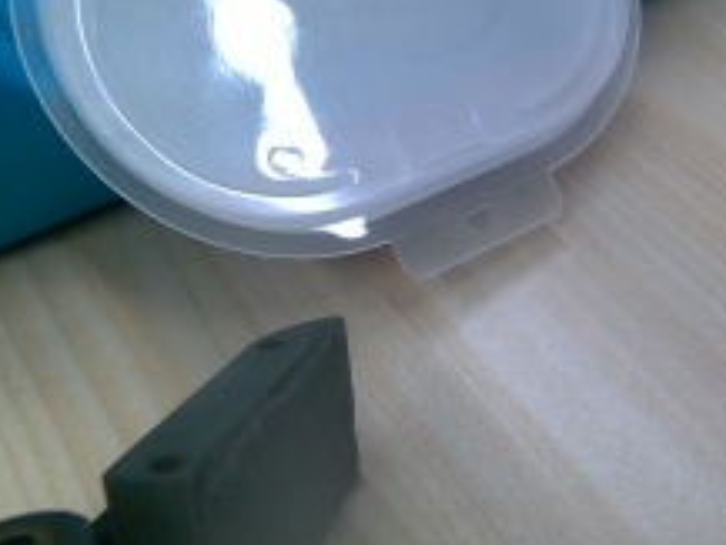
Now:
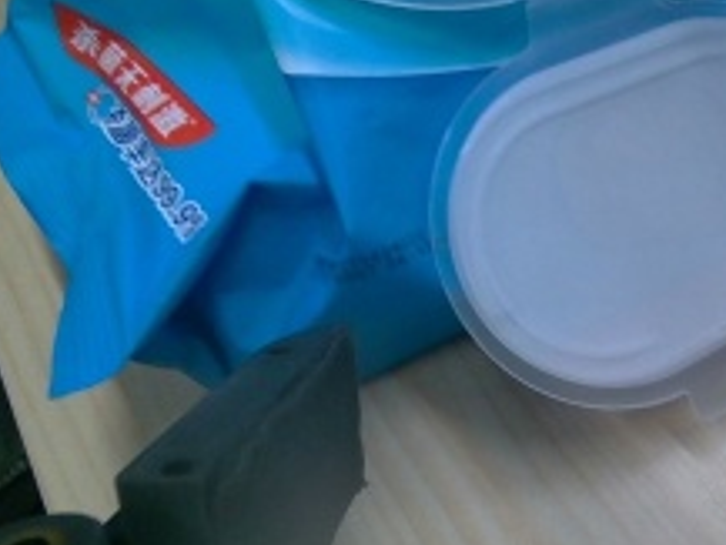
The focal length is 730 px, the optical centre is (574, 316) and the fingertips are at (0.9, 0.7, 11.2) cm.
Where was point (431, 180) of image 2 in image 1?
out of view
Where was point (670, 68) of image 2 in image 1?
out of view
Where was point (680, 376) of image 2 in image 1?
[384, 222]
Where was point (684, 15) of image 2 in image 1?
out of view
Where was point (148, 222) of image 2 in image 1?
out of view
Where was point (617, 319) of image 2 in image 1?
[290, 145]
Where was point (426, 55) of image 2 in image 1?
out of view
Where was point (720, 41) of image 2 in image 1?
out of view
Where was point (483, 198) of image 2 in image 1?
out of view
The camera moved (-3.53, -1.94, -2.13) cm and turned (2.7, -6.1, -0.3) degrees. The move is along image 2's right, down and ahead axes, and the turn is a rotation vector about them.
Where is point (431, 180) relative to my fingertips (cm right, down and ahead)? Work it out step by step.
Same point in image 1: out of view, so can't triangulate
Estimated depth ~ 11.6 cm
Right of the camera = (x - centre x) * depth / focal length = (431 - 574) * 11.6 / 730 = -2.3 cm
Down from the camera = (y - centre y) * depth / focal length = (180 - 316) * 11.6 / 730 = -2.2 cm
From the fingertips = (right, down, depth) - fingertips = (-2.3, -2.2, 11.6) - (0.9, 0.7, 11.2) = (-3.2, -2.9, 0.4) cm
Between the fingers? no
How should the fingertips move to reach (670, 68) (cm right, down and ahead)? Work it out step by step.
Same point in image 1: out of view, so can't triangulate
Estimated depth ~ 12.9 cm
Right of the camera = (x - centre x) * depth / focal length = (670 - 574) * 12.9 / 730 = 1.7 cm
Down from the camera = (y - centre y) * depth / focal length = (68 - 316) * 12.9 / 730 = -4.4 cm
From the fingertips = (right, down, depth) - fingertips = (1.7, -4.4, 12.9) - (0.9, 0.7, 11.2) = (0.8, -5.1, 1.7) cm
Between the fingers? no
